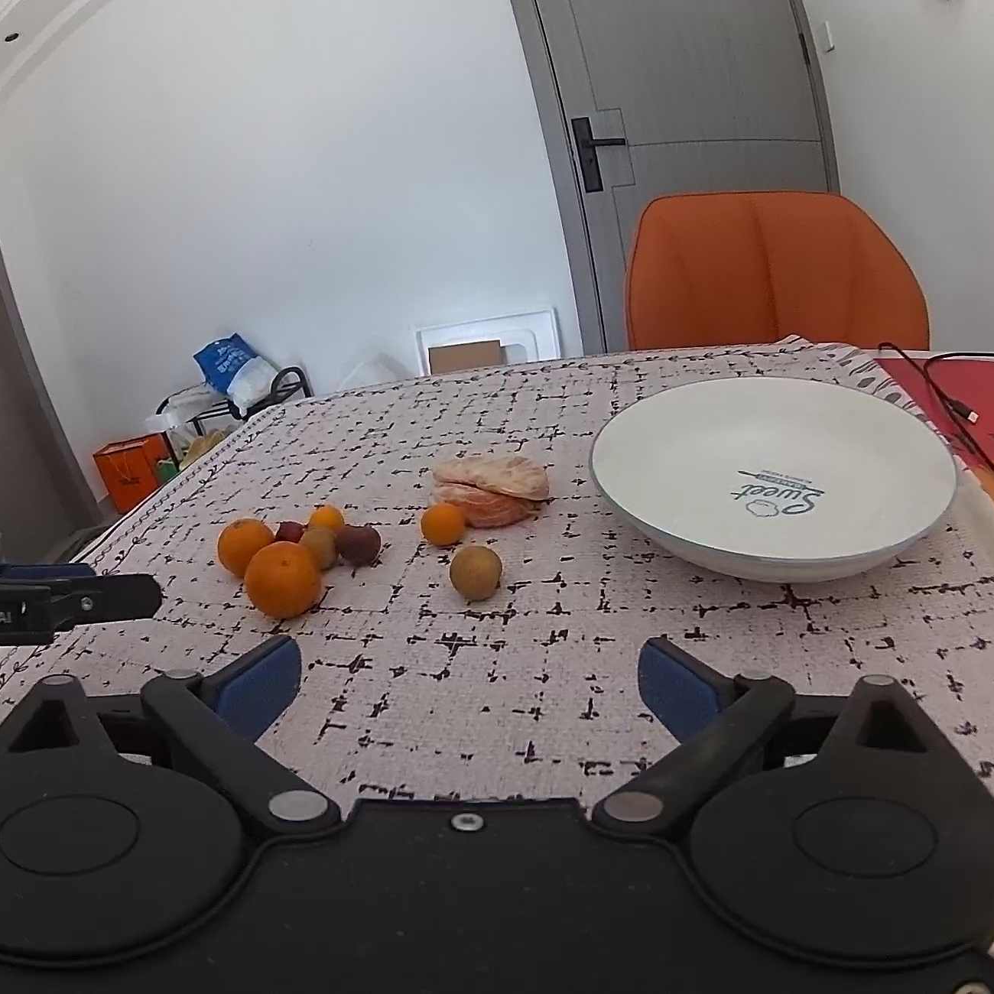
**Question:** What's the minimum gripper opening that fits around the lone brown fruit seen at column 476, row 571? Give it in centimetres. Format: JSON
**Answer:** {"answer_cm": 2.6}

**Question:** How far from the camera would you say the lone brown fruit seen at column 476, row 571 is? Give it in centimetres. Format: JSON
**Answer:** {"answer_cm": 27.4}

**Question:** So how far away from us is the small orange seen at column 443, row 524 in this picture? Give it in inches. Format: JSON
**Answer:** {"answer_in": 12.7}

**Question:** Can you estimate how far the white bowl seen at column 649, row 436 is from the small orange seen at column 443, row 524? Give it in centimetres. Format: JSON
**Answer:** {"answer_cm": 13.6}

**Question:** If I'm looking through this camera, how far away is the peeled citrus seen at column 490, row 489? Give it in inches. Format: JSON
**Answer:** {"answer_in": 13.0}

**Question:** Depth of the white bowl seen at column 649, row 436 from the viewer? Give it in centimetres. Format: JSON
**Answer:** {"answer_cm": 33.5}

